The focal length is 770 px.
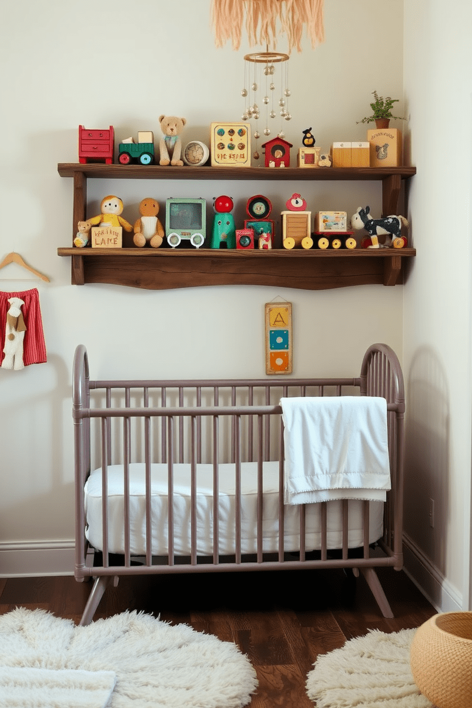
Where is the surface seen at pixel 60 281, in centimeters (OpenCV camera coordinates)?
(-70, -29, 307)

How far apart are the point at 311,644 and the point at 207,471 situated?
763 millimetres

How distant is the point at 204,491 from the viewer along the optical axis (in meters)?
2.66

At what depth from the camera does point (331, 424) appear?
2.53 metres

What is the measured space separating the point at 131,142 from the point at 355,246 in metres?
0.95

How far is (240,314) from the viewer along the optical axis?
3.15 metres

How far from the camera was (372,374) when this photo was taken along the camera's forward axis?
3.00m

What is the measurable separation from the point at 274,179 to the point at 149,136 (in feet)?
1.73

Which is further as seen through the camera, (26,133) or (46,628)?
(26,133)

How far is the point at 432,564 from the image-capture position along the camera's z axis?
9.26ft

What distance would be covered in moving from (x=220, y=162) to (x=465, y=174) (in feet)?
3.13

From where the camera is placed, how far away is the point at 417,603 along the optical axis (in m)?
2.79

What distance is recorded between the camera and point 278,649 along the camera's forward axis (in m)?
2.42

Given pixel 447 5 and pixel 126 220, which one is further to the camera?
pixel 126 220

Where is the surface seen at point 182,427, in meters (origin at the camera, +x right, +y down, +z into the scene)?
(-0.20, 0.28, 2.94)

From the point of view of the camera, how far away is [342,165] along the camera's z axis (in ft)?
9.82

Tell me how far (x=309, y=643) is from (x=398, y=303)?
143 centimetres

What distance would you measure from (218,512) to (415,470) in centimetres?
89

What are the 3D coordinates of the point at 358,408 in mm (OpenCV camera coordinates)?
(404, 182, 2526)

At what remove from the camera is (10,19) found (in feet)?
9.75

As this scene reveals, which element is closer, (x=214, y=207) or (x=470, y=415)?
(x=470, y=415)
